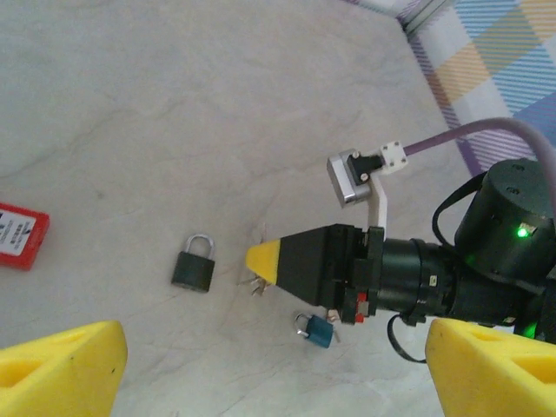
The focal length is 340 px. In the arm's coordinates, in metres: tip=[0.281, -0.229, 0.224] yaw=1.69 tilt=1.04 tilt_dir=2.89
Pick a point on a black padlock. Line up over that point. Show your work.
Black padlock: pixel (194, 269)
Where the gripper would land: (130, 370)
Error right in the image ≈ 0.034 m
Error up in the image ≈ 0.076 m
Image right, in the arm's axes = (cos(yaw), sin(yaw)) = (cos(1.69), sin(1.69)) = (-0.119, 0.993)
Image up, in the arm's axes = (-sin(yaw), cos(yaw)) = (-0.993, -0.119)
Move = error right × image right + error up × image up = 0.034 × (-0.119, 0.993) + 0.076 × (-0.993, -0.119) = (-0.080, 0.025) m
Goal = tip + move = (0.281, -0.229) + (-0.080, 0.025) = (0.201, -0.204) m
Length of the move = √((-0.080)² + 0.025²) = 0.084 m
Lined up before the move (within 0.02 m)? 0.084 ≥ 0.02, so no
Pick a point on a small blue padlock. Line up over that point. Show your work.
Small blue padlock: pixel (319, 330)
Where the gripper would land: (130, 370)
Error right in the image ≈ 0.164 m
Error up in the image ≈ 0.037 m
Image right, in the arm's axes = (cos(yaw), sin(yaw)) = (cos(1.69), sin(1.69)) = (-0.119, 0.993)
Image up, in the arm's axes = (-sin(yaw), cos(yaw)) = (-0.993, -0.119)
Move = error right × image right + error up × image up = 0.164 × (-0.119, 0.993) + 0.037 × (-0.993, -0.119) = (-0.056, 0.158) m
Goal = tip + move = (0.281, -0.229) + (-0.056, 0.158) = (0.225, -0.071) m
Length of the move = √((-0.056)² + 0.158²) = 0.168 m
Lined up before the move (within 0.02 m)? 0.168 ≥ 0.02, so no
